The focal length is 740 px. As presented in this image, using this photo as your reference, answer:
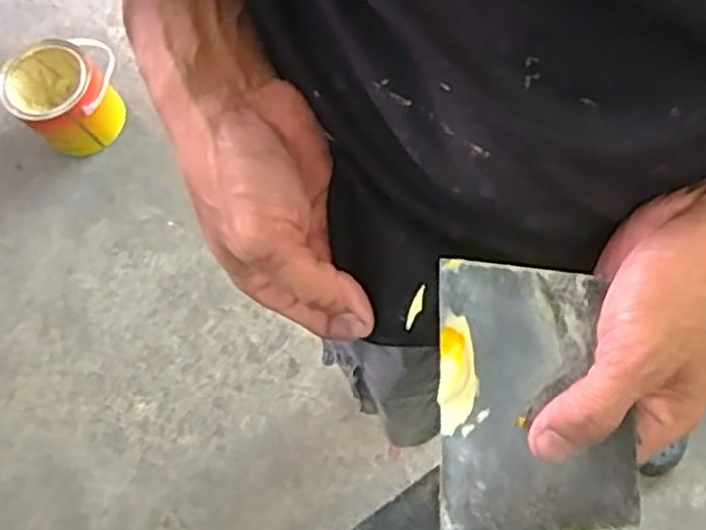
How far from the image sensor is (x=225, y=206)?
1.068 ft

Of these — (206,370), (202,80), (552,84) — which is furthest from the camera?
(206,370)

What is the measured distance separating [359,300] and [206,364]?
1.020m

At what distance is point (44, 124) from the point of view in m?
1.357

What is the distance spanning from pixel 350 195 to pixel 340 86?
0.183 feet

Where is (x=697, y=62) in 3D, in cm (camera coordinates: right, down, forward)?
(12.7, -7.5, 25.2)

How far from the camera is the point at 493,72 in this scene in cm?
27.9

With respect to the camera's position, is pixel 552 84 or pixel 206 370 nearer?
pixel 552 84

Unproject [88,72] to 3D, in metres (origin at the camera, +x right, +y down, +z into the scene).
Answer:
(-0.466, -0.353, 1.341)

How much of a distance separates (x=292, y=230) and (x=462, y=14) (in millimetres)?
119

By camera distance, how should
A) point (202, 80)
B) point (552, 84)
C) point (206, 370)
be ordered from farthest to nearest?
point (206, 370), point (202, 80), point (552, 84)

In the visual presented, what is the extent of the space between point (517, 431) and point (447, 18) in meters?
0.182

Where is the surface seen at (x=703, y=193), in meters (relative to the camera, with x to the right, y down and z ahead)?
(0.155, -0.032, 0.308)

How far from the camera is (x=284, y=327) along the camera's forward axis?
132.9 cm

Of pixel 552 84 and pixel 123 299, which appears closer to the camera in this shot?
pixel 552 84

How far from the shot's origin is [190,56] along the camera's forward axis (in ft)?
1.117

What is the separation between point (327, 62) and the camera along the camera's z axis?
36.2 centimetres

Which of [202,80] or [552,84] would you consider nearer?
[552,84]

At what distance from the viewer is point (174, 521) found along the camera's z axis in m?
1.269

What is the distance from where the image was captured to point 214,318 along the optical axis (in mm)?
1344

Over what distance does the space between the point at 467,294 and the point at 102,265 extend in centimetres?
116.0

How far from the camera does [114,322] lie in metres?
1.369

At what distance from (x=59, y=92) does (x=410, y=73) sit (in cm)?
131.7
